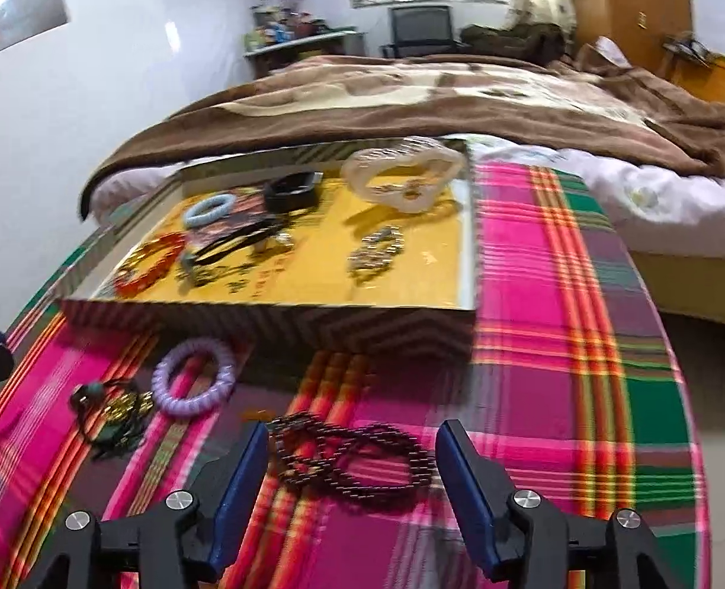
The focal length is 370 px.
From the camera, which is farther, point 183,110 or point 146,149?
point 183,110

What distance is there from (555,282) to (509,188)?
13.1 centimetres

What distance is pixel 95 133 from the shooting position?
1160mm

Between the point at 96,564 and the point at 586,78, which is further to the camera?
the point at 586,78

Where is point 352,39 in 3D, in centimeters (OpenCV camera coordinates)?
(-5.3, -178.5, 208.2)

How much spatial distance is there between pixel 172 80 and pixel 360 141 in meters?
1.876

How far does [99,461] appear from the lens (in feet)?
0.474

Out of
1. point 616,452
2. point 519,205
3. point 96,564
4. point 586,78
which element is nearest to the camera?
point 96,564

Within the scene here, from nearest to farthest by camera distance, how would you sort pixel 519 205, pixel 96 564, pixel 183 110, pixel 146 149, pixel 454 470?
pixel 96 564, pixel 454 470, pixel 519 205, pixel 146 149, pixel 183 110

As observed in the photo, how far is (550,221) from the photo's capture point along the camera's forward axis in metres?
0.253

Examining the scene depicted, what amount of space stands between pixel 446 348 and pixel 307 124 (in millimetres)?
660

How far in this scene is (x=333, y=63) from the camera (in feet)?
5.062

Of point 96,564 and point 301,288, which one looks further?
point 301,288

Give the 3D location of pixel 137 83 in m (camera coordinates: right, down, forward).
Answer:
(-1.070, -1.074, 1.312)

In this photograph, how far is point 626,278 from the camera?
0.196m

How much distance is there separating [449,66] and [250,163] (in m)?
1.412

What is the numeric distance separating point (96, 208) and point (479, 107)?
930 millimetres

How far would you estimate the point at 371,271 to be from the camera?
226 millimetres

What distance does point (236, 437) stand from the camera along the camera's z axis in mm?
152

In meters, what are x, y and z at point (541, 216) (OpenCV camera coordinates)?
(0.140, -0.064, 0.259)

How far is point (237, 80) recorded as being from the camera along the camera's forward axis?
2.059 m

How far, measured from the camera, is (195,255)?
0.801 feet

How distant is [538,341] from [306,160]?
28.6cm
